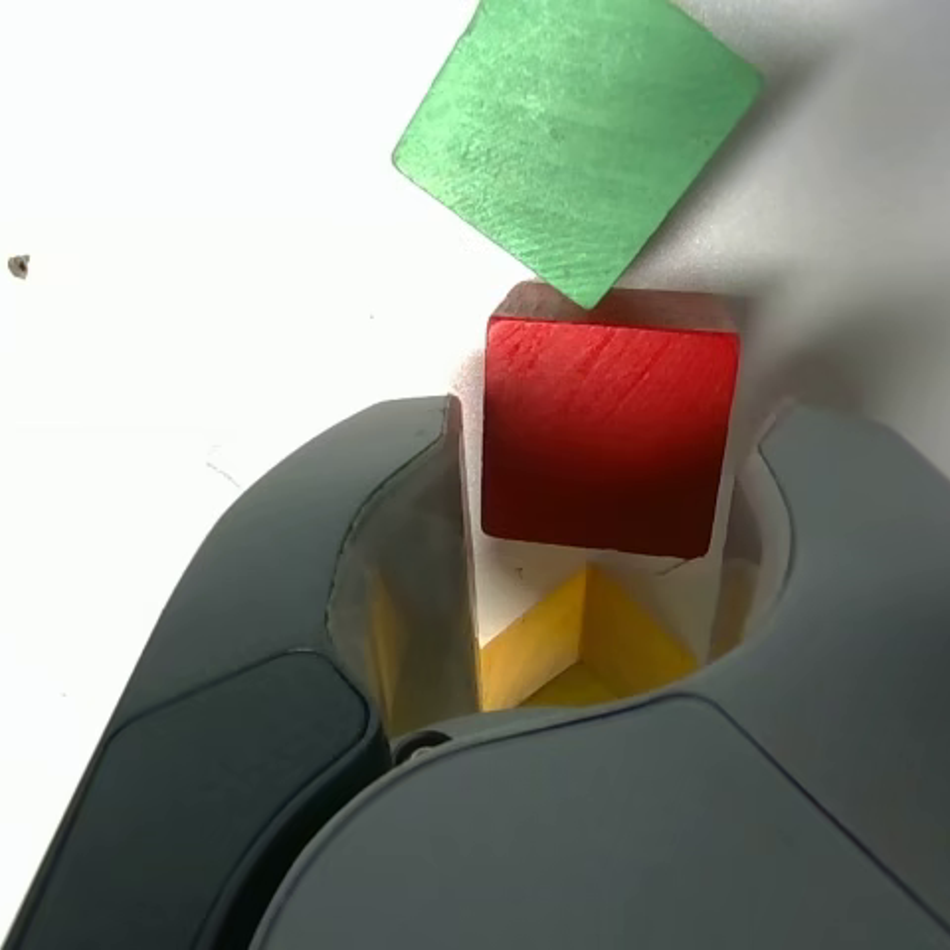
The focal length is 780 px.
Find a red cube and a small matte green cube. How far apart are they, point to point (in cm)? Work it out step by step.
Red cube: at (606, 414), depth ≈ 12.2 cm
Small matte green cube: at (570, 117), depth ≈ 11.6 cm
Gap in the image plane ≈ 4.5 cm
Depth gap = 12.2 − 11.6 = 0.6 cm
Straight-line distance = √(gap in the image plane² + depth gap²) = √(4.5² + 0.6²) = 4.5 cm
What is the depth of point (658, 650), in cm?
18.1
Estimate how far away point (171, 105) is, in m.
0.16
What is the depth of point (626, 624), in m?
0.18
